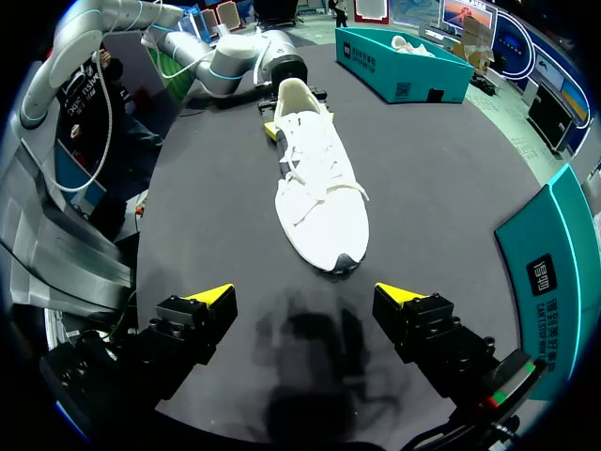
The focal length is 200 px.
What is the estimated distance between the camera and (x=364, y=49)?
367 millimetres

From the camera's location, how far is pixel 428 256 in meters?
0.226

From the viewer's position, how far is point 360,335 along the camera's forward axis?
0.194 m

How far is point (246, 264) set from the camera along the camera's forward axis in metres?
0.253

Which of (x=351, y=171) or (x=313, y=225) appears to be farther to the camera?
(x=351, y=171)

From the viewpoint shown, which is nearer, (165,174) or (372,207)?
(372,207)

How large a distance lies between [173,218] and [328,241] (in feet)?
0.943

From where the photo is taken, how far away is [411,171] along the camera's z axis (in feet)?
0.967

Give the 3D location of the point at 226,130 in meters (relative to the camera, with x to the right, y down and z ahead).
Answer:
(-0.183, -0.202, 0.412)

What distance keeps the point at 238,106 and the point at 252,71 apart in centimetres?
29.4

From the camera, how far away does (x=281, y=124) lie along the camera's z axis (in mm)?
260

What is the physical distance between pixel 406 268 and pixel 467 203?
6.73 inches

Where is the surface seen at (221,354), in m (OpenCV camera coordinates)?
(-0.108, 0.180, 0.195)

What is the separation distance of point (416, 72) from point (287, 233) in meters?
0.452

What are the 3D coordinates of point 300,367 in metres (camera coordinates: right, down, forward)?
(-0.006, 0.178, 0.183)

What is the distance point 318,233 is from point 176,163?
0.389m

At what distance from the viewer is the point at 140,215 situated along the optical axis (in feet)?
1.971

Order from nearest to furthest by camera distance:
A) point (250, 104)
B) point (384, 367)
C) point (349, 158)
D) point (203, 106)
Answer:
point (384, 367), point (349, 158), point (250, 104), point (203, 106)

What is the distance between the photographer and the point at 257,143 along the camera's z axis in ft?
1.207

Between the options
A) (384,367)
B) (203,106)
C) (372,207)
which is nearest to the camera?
(384,367)

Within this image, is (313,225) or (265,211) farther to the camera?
(265,211)

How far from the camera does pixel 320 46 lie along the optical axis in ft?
2.352

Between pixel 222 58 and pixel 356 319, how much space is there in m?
0.565
